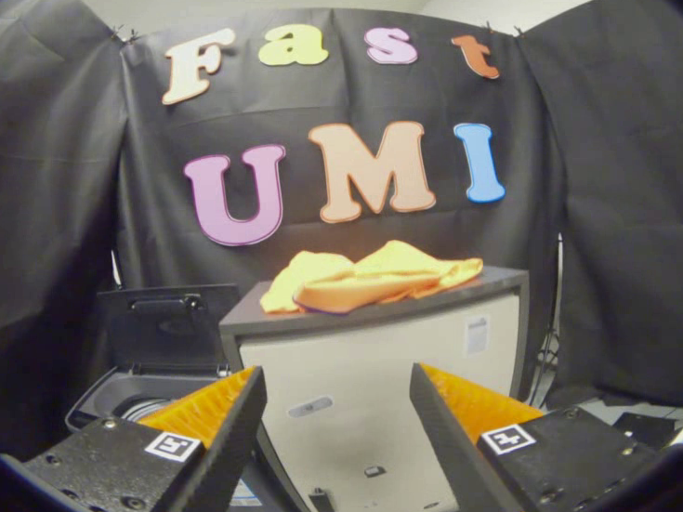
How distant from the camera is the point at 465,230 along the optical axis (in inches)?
34.06

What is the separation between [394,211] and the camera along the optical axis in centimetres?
82.4

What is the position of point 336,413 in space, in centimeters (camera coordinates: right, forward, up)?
(-0.6, 32.8, -22.1)

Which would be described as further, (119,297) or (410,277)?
(119,297)

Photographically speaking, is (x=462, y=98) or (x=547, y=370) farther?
(x=547, y=370)

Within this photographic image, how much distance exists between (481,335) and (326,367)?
19.7cm

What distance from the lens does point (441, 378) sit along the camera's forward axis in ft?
0.415

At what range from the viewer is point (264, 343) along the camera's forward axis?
30.3 centimetres

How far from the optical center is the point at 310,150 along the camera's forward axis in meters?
0.782

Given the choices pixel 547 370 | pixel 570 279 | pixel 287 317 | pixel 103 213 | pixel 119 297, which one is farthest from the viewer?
pixel 547 370

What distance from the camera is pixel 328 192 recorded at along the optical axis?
795 mm

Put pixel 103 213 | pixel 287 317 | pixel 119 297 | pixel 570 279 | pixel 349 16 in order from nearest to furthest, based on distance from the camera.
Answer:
pixel 287 317 → pixel 119 297 → pixel 103 213 → pixel 349 16 → pixel 570 279

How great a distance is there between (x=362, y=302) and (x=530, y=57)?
4.499 ft

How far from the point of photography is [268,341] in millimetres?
304

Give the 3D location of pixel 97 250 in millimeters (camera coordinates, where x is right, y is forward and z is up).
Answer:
(-655, 625, 9)

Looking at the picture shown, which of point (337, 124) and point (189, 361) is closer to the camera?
point (189, 361)

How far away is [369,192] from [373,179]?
0.043m

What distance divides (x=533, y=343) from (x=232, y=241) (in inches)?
49.94

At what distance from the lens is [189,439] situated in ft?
0.219

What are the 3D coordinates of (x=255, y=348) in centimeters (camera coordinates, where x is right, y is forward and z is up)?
(-9.1, 30.1, -11.4)

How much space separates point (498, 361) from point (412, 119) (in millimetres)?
774

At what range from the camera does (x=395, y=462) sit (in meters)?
0.357

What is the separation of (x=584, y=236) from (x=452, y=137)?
66.4 cm
